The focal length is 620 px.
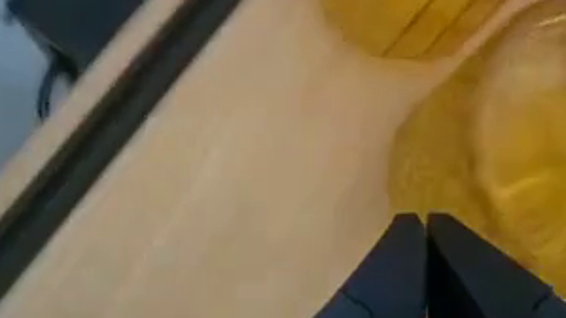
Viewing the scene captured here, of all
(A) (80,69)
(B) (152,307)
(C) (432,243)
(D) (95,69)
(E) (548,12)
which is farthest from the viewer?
(A) (80,69)

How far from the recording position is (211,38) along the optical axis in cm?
33.7

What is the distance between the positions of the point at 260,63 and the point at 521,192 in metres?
0.216

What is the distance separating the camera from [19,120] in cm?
110.0

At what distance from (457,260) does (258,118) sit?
0.797 ft

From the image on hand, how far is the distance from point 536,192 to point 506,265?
61mm

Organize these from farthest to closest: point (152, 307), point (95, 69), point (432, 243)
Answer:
point (95, 69)
point (152, 307)
point (432, 243)

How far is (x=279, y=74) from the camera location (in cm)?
32.8

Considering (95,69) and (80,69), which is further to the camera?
(80,69)

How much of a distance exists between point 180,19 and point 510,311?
0.975 ft

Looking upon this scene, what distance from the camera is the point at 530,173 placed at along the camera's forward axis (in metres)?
0.134

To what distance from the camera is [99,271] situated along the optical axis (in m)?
0.312

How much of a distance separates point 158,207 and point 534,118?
0.709ft

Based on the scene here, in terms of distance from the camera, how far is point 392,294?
0.073 meters

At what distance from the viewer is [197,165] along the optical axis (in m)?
0.316

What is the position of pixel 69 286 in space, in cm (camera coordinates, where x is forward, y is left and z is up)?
(31.1, 10.1, -6.1)

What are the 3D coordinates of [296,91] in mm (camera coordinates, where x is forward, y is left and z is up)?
(323, -8, 35)

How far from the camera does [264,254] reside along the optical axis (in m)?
0.305

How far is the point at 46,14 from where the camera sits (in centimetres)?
69.4

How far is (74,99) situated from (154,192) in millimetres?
64

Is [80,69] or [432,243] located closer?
[432,243]

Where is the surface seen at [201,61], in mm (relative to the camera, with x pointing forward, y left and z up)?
(333, 42, 52)

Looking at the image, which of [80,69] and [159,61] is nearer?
[159,61]
